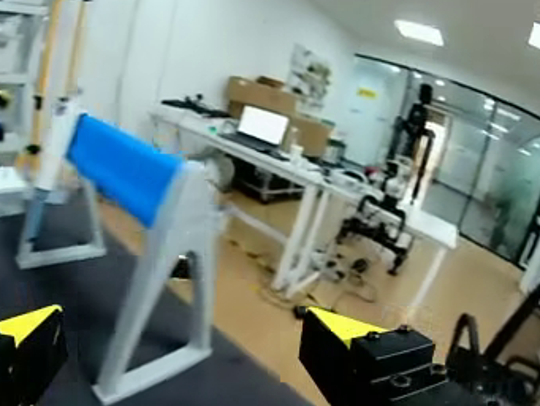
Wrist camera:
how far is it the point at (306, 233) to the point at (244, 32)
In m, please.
About 2.51 m
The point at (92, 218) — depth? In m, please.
About 0.51 m
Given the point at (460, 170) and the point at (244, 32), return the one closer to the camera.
The point at (244, 32)
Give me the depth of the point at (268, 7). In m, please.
About 3.48 m
